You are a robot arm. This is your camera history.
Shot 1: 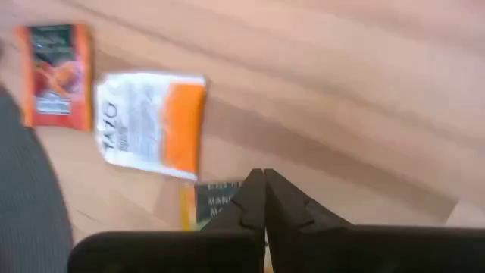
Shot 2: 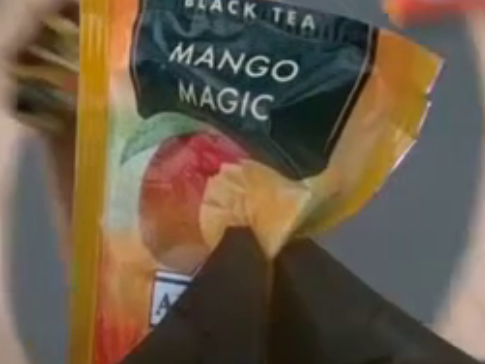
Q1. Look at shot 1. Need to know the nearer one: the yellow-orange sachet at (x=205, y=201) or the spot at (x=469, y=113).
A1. spot at (x=469, y=113)

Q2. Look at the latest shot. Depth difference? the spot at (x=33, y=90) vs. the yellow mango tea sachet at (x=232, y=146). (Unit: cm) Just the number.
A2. 30.2

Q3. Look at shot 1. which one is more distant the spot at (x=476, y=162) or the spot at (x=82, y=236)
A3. spot at (x=82, y=236)

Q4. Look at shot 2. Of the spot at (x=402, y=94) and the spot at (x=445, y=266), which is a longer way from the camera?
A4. spot at (x=445, y=266)

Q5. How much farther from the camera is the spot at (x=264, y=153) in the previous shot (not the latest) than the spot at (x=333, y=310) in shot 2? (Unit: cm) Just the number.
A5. 6.6

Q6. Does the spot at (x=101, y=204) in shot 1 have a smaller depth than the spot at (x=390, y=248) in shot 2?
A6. yes

